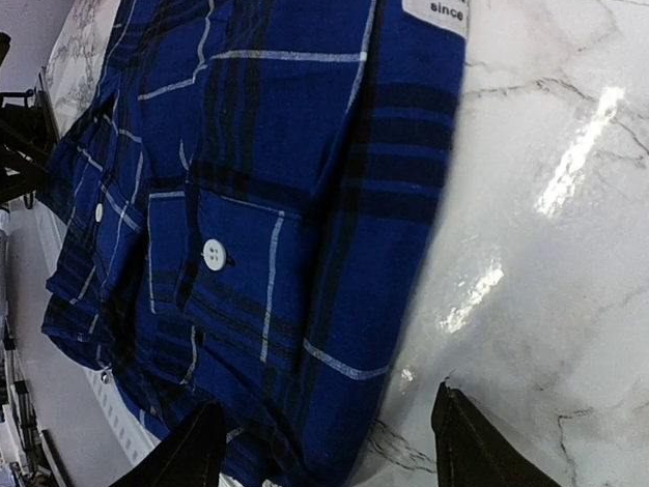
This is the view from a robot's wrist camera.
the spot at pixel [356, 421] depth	10.1 centimetres.
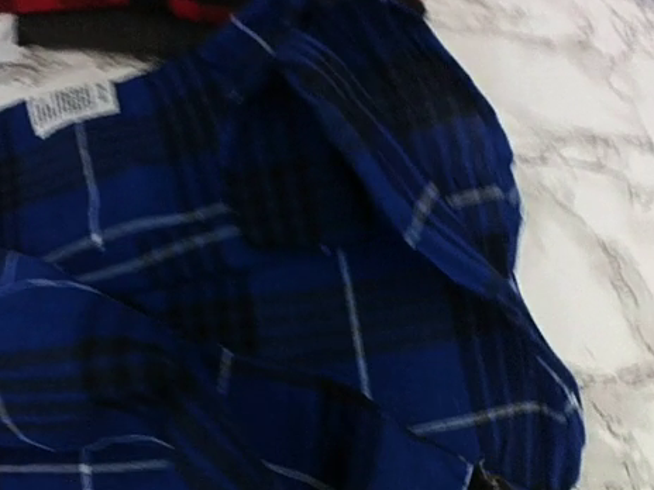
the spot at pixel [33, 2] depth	22.2 centimetres.
